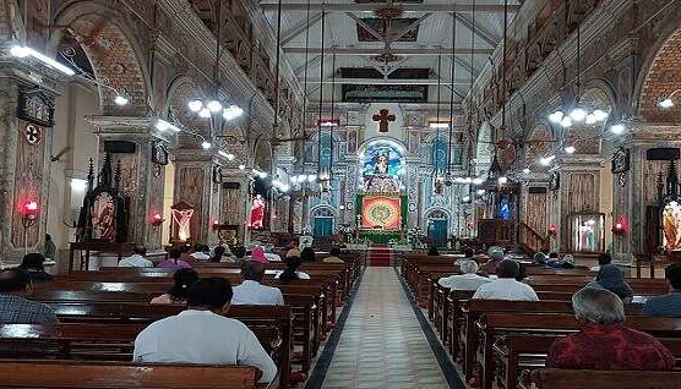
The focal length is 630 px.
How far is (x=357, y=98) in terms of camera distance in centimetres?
3498

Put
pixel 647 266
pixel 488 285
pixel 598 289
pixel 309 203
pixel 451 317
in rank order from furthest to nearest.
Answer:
pixel 309 203
pixel 647 266
pixel 451 317
pixel 488 285
pixel 598 289

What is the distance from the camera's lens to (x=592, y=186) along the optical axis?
1550 centimetres

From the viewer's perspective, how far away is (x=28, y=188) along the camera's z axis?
27.1 ft

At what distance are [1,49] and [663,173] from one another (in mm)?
10468

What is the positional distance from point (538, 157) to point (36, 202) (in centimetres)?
1493

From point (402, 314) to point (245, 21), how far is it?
11995 mm

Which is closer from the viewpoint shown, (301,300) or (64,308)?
(64,308)

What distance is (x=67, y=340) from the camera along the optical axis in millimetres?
3610

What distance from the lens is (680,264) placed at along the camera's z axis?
483 centimetres

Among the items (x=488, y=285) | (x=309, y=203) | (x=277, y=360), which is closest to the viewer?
(x=277, y=360)

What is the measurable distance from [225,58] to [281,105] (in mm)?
9889

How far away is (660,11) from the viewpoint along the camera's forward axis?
10445mm

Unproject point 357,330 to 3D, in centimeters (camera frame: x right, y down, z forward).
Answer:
(23, 188, 864)

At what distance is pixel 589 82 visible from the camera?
13512 millimetres

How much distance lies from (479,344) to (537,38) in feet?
47.7

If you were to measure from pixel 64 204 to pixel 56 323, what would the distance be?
48.3ft

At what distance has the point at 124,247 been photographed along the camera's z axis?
1110 centimetres

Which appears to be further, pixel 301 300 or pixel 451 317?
pixel 451 317

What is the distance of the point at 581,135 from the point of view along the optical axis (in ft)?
50.6

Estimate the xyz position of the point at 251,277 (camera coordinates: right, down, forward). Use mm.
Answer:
(-791, 739, 5634)

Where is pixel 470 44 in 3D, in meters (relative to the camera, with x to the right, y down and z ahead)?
(5.44, -6.24, 26.37)

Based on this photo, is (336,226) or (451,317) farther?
(336,226)
